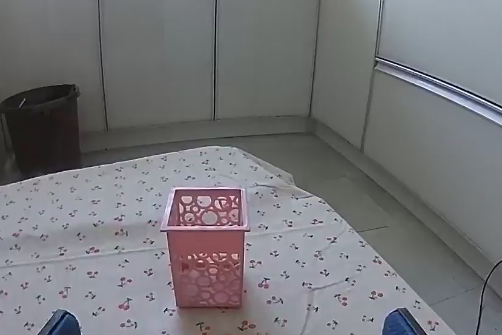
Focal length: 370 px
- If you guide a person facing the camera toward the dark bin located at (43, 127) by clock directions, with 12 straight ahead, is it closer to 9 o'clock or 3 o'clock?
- 3 o'clock.
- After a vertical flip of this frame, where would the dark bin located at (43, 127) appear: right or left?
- Left.
